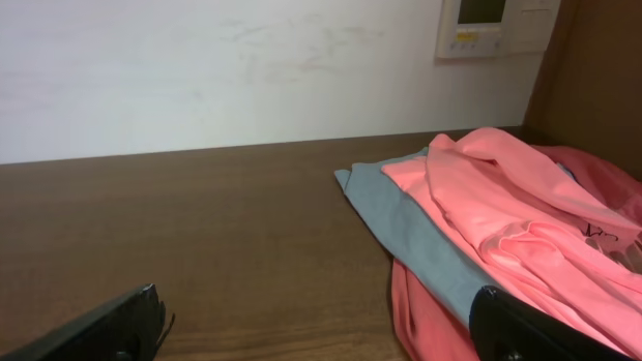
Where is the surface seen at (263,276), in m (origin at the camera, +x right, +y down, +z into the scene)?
(-0.057, 0.096, 0.333)

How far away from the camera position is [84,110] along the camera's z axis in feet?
1.77

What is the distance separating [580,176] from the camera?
15.06 inches

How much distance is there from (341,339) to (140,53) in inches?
19.91

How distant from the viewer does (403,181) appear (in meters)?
0.46

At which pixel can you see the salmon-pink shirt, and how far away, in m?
[516,201], 0.380 m

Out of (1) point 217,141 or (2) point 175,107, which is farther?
(1) point 217,141

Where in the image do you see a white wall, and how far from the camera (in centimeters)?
(195, 65), 53.8 centimeters

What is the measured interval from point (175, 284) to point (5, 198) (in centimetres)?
34.8

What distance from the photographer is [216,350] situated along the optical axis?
0.26 meters

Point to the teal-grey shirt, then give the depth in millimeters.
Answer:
[412, 227], 377 millimeters

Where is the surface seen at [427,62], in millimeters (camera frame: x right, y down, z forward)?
(189, -210, 599)

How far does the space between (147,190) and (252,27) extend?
0.30 m

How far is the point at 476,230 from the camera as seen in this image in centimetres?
34.4

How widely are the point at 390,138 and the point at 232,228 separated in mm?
364

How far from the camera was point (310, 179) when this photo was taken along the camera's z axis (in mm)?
503

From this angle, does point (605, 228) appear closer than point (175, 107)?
Yes

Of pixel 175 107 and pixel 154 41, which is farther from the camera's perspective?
pixel 175 107

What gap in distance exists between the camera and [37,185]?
49.6cm

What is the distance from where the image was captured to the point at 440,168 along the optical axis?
0.46m

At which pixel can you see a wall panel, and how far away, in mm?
(494, 23), 575 mm
